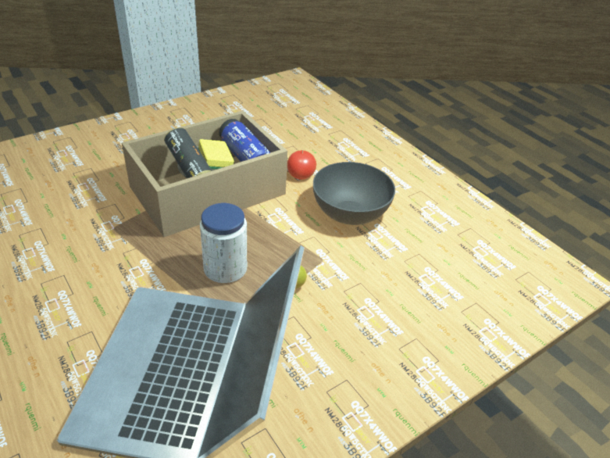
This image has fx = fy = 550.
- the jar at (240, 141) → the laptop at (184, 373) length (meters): 0.55
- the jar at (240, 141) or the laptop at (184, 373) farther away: jar
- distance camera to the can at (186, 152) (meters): 1.15
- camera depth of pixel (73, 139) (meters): 1.40
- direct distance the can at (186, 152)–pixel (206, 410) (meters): 0.54
